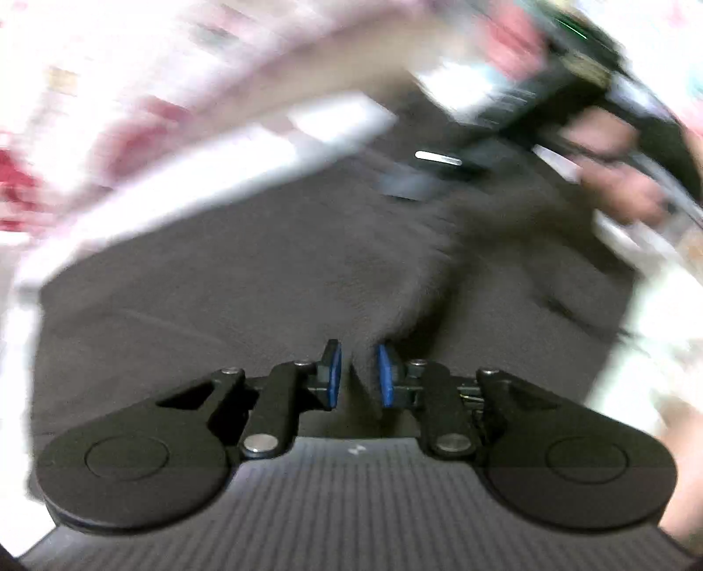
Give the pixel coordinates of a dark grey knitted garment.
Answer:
(246, 281)

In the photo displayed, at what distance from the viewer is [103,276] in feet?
1.085

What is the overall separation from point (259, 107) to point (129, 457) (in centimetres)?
55.0

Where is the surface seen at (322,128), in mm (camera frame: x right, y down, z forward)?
(-54, -248, 509)

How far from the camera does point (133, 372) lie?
23.7 cm

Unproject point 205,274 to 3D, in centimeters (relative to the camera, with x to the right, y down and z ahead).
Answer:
(-14.5, -0.3, 30.1)

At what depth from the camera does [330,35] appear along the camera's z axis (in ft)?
1.382

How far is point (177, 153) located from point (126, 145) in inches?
3.82

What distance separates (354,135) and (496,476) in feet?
1.628

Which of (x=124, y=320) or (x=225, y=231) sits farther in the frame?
(x=225, y=231)

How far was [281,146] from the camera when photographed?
0.487 m

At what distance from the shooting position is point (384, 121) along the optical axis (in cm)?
49.8

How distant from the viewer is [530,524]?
0.038 metres

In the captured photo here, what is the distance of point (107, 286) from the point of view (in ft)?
1.046

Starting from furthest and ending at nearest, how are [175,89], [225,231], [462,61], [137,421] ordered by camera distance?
[462,61] > [175,89] > [225,231] > [137,421]

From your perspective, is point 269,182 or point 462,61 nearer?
point 269,182

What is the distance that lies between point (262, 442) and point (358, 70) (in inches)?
22.98

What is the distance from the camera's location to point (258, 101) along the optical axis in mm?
474
